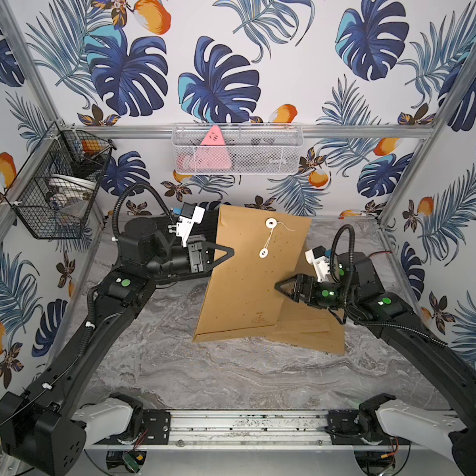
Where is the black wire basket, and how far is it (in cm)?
(53, 197), 85.1 cm
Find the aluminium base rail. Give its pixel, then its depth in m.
(215, 429), 0.773 m
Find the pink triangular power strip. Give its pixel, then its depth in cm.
(212, 153), 93.0 cm
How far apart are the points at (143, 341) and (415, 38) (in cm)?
112.8
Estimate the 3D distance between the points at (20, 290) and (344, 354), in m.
0.93
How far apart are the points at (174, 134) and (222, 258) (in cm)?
51.1
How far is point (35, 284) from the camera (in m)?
0.86
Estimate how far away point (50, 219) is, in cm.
84.5
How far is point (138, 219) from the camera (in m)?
0.55
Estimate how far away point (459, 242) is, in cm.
85.5
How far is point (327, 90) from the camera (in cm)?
87.1
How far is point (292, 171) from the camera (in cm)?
93.1
